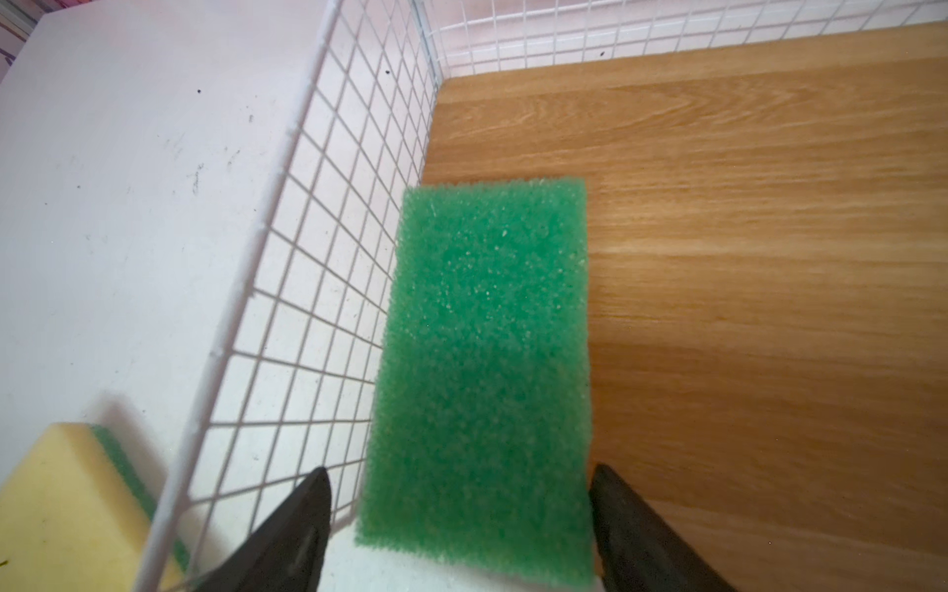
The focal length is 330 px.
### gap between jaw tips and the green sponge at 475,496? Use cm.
0.6 cm

